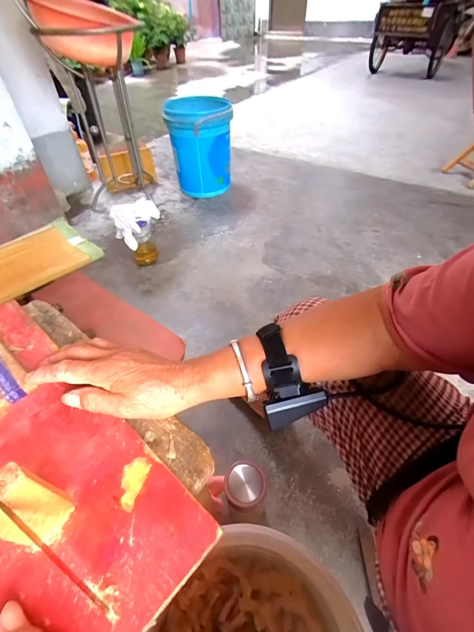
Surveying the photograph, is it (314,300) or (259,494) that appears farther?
(259,494)

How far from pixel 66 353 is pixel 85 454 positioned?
0.101 meters

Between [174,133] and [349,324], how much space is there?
141.1cm

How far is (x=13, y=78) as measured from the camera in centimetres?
118.4

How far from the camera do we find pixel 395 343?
291 millimetres

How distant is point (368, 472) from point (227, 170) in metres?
1.463

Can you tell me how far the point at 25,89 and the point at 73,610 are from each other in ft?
5.477

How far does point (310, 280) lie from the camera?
1.096 metres

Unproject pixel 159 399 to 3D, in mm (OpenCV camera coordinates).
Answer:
(-71, 77, 283)

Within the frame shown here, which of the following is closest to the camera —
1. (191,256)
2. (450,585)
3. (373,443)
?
(450,585)

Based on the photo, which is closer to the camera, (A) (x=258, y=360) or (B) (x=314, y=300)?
(A) (x=258, y=360)

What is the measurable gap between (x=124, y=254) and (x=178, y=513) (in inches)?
44.10

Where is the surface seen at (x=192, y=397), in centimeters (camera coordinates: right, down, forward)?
(-4.3, 7.7, 29.3)

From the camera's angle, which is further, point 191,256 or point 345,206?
point 345,206

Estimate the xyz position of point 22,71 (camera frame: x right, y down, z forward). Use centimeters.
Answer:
(-83.1, -94.6, 119.2)

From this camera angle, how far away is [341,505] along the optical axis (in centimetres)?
61.7

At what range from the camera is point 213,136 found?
52.84 inches

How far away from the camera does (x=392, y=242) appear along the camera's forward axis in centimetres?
124.3

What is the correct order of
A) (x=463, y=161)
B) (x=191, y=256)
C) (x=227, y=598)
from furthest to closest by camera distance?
1. (x=463, y=161)
2. (x=191, y=256)
3. (x=227, y=598)

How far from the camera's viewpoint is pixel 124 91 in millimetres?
1175

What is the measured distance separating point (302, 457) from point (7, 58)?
168.8 cm

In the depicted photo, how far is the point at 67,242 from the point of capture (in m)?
0.842

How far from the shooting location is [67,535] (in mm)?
224
